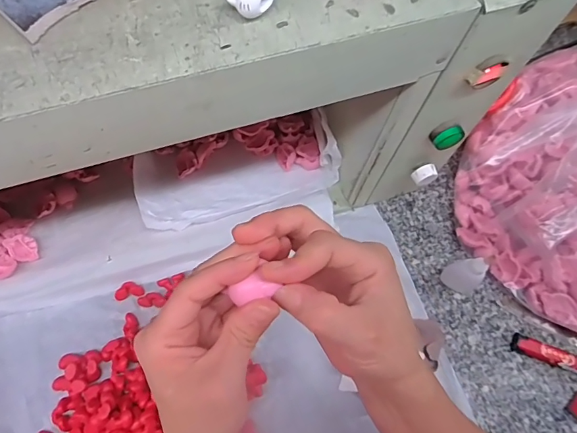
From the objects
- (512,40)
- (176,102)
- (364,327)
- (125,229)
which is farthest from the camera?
(125,229)

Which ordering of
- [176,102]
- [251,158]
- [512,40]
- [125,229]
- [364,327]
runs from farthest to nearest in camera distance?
1. [251,158]
2. [125,229]
3. [512,40]
4. [176,102]
5. [364,327]

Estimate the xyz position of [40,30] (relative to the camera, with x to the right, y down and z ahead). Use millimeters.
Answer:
(-146, -110, 241)

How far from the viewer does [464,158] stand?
577 mm

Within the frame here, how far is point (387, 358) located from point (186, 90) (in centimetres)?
19.1

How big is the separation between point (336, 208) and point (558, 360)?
0.281 metres

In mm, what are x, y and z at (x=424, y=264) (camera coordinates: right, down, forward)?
(158, 57, 532)

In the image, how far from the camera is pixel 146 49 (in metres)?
0.251

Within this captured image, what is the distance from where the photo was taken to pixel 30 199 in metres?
0.469

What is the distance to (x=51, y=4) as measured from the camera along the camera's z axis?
0.245 m

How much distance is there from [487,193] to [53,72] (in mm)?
472

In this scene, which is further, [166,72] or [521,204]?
[521,204]

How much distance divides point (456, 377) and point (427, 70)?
0.319 meters

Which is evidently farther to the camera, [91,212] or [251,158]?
[251,158]

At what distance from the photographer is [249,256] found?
0.729 ft

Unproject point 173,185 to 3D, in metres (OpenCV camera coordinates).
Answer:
(-0.139, -0.038, 0.509)

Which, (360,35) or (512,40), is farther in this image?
(512,40)

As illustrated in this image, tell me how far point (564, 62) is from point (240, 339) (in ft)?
1.899

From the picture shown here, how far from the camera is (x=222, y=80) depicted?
25.9cm

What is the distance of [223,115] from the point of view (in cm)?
28.7

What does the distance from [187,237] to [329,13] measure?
29.4 centimetres

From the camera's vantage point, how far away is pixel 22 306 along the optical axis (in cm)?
43.4

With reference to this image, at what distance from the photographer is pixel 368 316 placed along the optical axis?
0.234 meters
